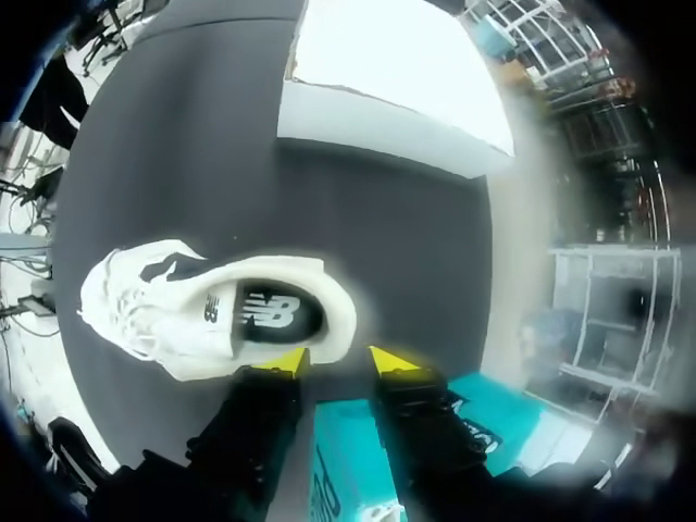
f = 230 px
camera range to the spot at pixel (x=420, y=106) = 16.8 centimetres
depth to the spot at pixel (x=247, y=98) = 21.2 centimetres
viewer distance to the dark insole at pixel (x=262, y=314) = 18.9 centimetres
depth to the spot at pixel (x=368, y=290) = 25.8 centimetres
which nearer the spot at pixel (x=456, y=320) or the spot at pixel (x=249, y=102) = The spot at pixel (x=249, y=102)
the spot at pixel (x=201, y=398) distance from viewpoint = 20.2 centimetres
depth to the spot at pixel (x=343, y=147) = 24.7 centimetres
